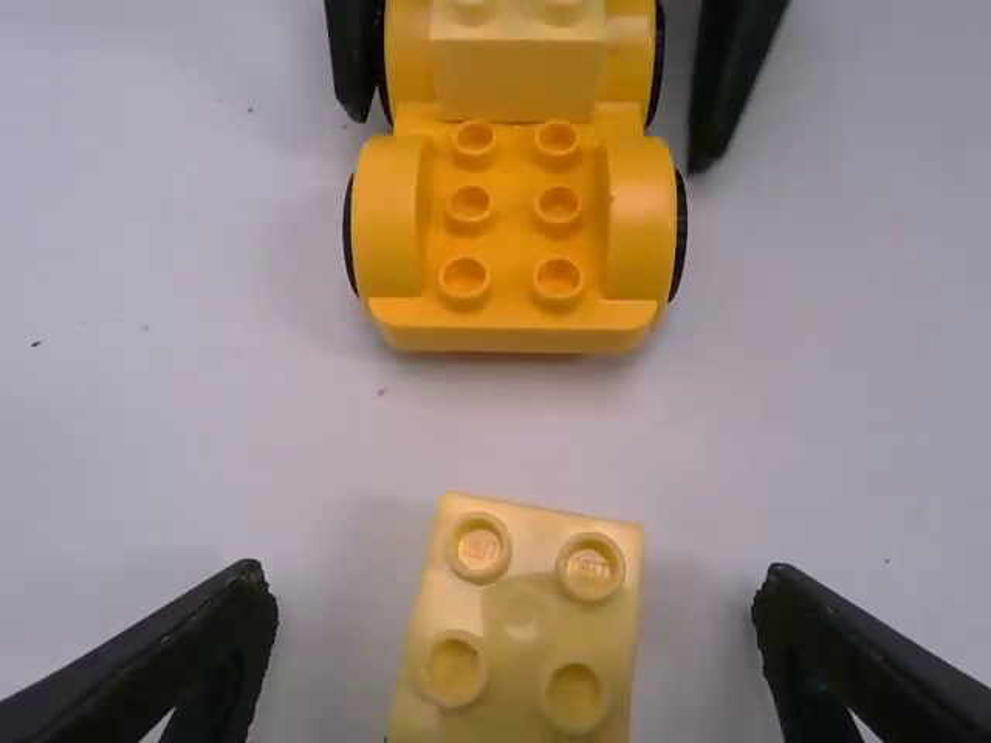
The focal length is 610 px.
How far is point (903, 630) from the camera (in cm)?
10.3
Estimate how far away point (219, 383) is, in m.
0.12
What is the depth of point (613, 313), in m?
0.11
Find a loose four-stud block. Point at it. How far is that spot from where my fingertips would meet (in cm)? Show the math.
Where the fingertips would meet: at (511, 596), depth ≈ 9.5 cm
Loose four-stud block: at (528, 612), depth ≈ 8.6 cm
Ahead = object depth - fingertip depth = 8.6 - 9.5 = -0.9 cm
Right of the fingertips ≈ 0.2 cm
Down from the fingertips ≈ -0.1 cm
Distance = √(ahead² + right² + down²) = √((-0.9)² + 0.2² + (-0.1)²) = 0.9 cm
